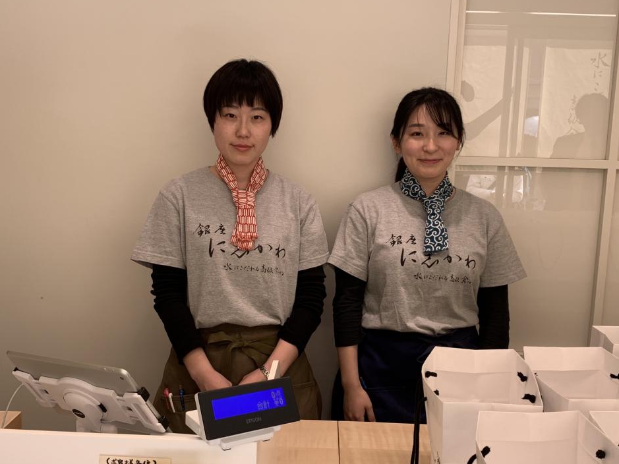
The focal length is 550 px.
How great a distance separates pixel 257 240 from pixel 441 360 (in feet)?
2.82

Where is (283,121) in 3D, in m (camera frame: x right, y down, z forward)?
(-0.10, -0.44, 2.23)

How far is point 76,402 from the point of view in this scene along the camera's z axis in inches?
41.9

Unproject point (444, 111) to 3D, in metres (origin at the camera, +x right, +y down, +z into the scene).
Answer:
(0.48, -0.42, 1.96)

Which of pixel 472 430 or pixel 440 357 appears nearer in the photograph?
pixel 472 430

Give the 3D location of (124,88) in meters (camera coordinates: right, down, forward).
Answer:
(-0.74, -0.57, 2.21)

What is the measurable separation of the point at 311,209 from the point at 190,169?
0.57 meters

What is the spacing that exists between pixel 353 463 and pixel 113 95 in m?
1.66

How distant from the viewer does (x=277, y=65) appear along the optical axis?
2.20 meters

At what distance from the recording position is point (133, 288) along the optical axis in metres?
2.32

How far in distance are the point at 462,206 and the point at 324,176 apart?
56 centimetres

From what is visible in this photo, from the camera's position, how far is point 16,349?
234 cm

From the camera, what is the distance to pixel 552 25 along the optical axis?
86.3 inches

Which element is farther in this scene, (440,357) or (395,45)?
(395,45)

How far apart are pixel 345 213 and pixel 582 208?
3.31 ft

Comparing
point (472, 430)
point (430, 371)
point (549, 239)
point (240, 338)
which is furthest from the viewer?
point (549, 239)

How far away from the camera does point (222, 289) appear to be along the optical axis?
1.89m

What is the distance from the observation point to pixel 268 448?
104 centimetres

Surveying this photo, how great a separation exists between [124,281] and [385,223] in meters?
1.12

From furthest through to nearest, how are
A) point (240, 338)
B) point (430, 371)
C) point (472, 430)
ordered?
point (240, 338), point (430, 371), point (472, 430)

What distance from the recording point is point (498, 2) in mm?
2190

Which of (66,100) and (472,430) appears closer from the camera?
(472,430)

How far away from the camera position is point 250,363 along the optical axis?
6.24 feet
